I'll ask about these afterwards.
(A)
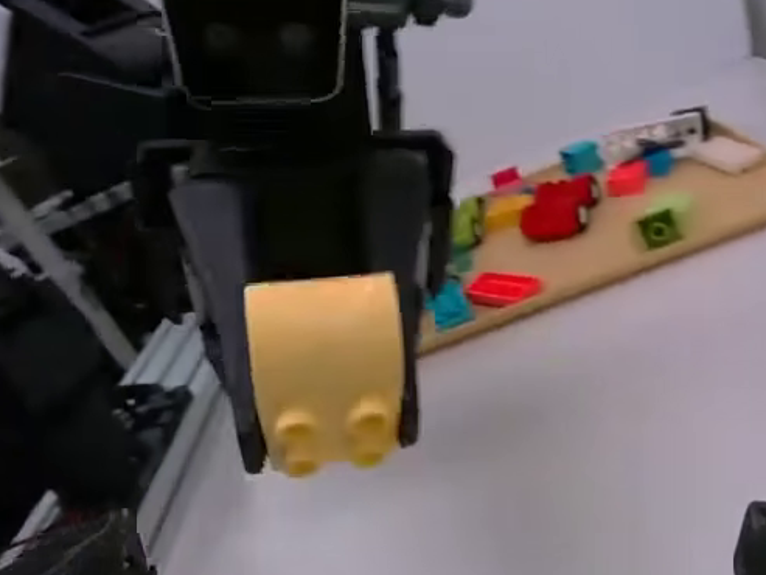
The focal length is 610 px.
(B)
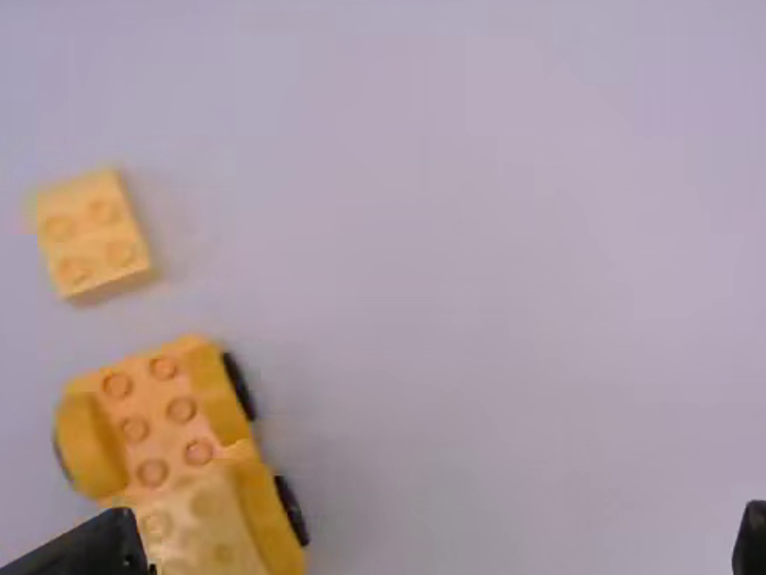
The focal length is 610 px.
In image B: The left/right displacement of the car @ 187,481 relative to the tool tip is 8.1cm left.
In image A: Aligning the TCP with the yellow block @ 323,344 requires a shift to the left.
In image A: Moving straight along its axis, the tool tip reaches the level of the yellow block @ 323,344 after 3.7cm.
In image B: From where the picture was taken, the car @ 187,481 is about 19.4cm away.
